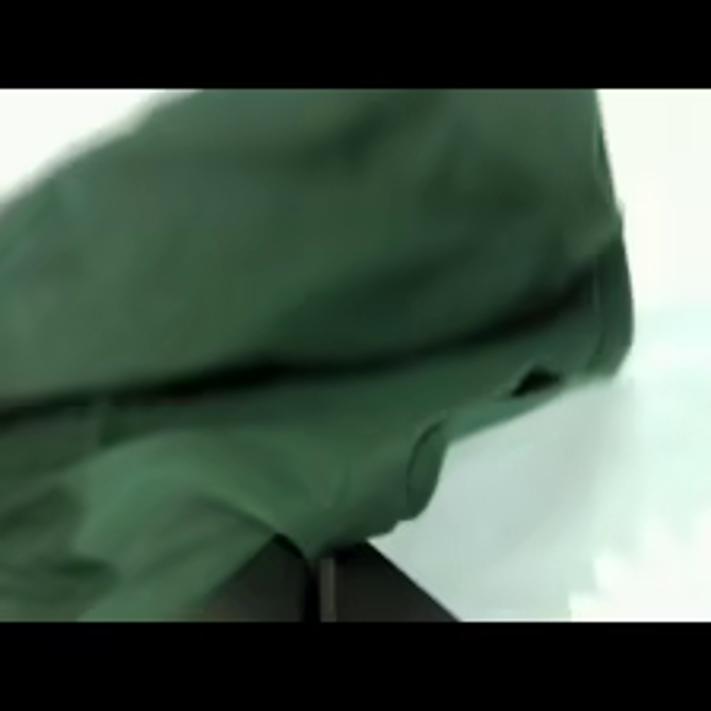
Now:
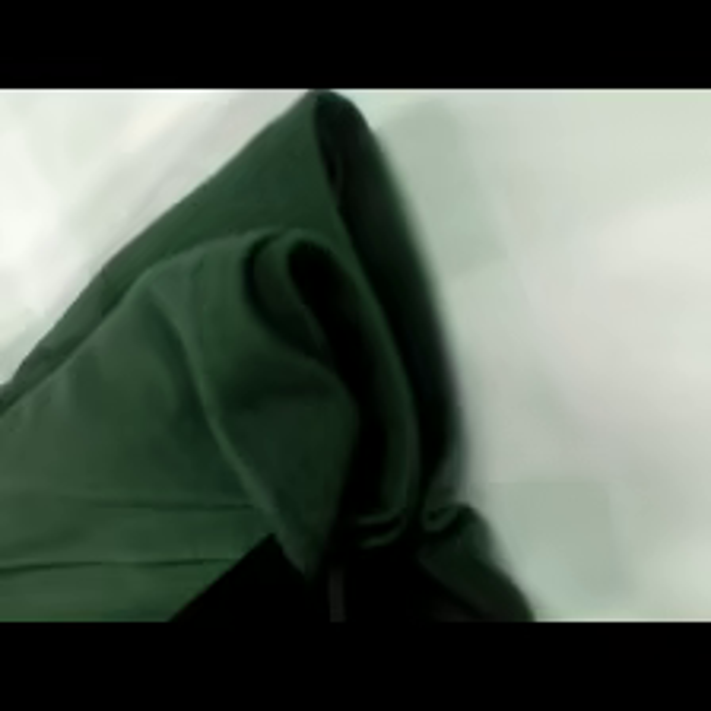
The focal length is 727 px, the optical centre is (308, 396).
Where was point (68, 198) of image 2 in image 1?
out of view
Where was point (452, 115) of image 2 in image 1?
out of view
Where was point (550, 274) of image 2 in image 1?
out of view
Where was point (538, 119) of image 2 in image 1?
out of view
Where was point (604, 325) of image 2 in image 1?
out of view
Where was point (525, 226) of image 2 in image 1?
out of view
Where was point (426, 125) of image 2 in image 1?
out of view
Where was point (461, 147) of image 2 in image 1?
out of view
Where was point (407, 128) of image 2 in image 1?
out of view
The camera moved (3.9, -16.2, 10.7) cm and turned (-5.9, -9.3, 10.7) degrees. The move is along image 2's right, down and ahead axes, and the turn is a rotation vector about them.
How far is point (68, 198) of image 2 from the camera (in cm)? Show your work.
In image 1: out of view, so can't triangulate
Depth ≈ 19.6 cm
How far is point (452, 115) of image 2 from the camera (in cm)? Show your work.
In image 1: out of view, so can't triangulate
Depth ≈ 11.8 cm
